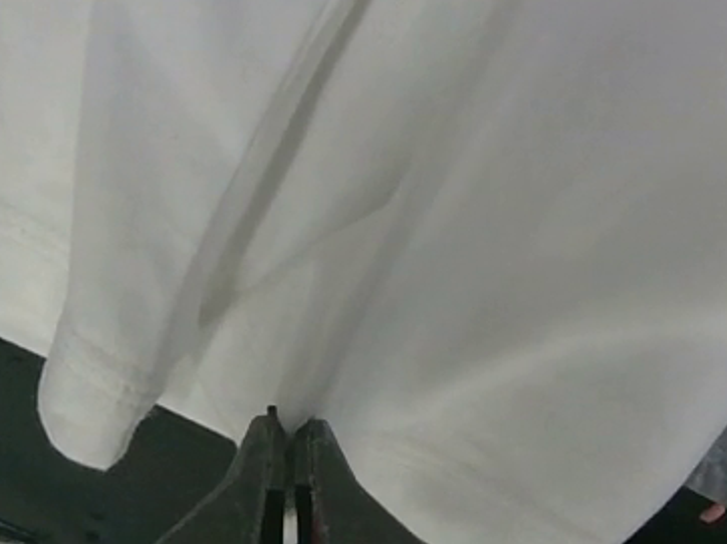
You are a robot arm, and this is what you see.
[INFO] the white t-shirt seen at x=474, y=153 horizontal side vs hand: Right.
[INFO] camera range to the white t-shirt: 148 mm.
